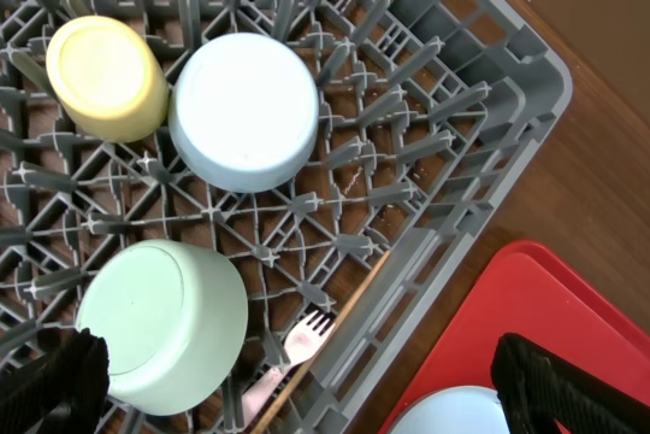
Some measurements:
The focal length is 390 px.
The yellow cup is located 0.202 meters from the end effector's fingertips.
To reach the grey rack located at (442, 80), the hand has to go right.
In tool coordinates, the vertical delta from the gripper's pointing axis to the grey rack is 0.025 meters up.
The gripper's remaining advance to be level with the grey rack is 0.336 meters.
